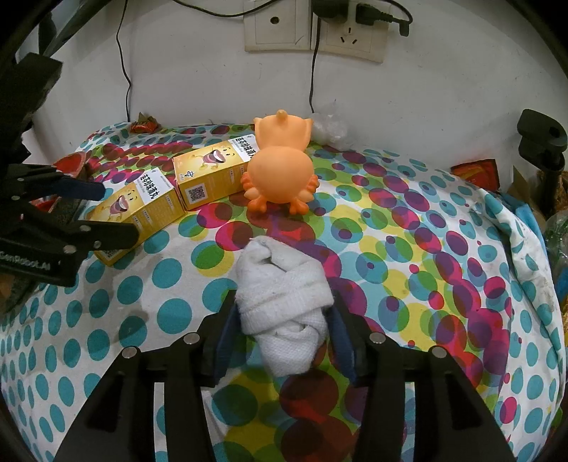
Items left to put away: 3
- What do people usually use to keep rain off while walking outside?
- An umbrella
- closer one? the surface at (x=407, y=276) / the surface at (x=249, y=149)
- The surface at (x=407, y=276).
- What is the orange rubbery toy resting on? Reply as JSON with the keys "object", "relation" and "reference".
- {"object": "orange toy", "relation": "on", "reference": "table with a dotted cover"}
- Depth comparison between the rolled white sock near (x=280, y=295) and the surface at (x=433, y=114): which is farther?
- The surface at (x=433, y=114).
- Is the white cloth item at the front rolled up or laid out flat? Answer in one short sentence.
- It is rolled up into a bundle.
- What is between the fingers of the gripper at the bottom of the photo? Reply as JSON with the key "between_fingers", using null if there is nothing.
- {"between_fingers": "rolled white sock"}
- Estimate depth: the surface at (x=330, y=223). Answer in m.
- 0.165 metres.
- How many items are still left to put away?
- 3 items
